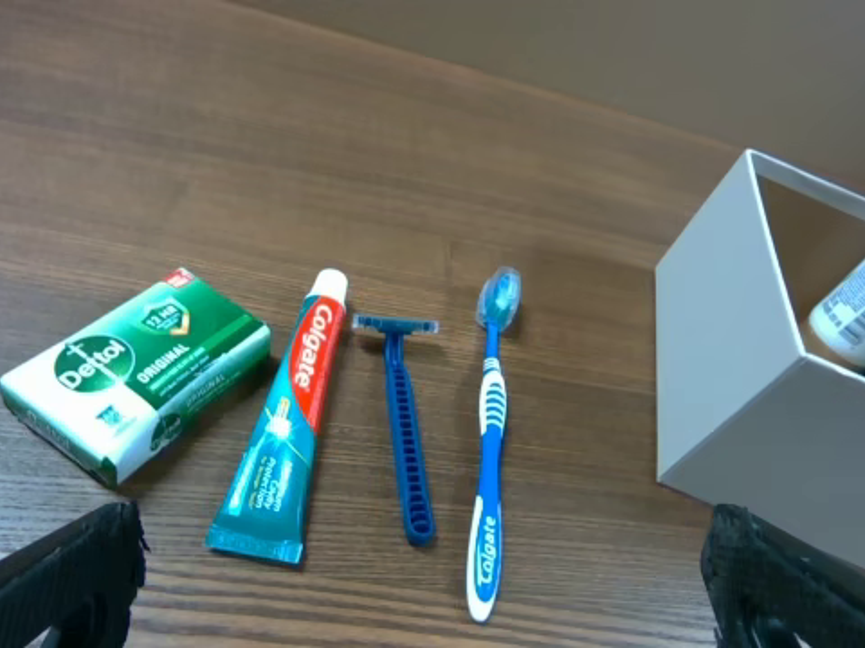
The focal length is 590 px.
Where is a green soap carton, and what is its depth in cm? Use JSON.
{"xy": [110, 393], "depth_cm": 21.4}
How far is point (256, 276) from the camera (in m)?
0.312
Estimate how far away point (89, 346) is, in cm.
22.2
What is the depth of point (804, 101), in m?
0.613
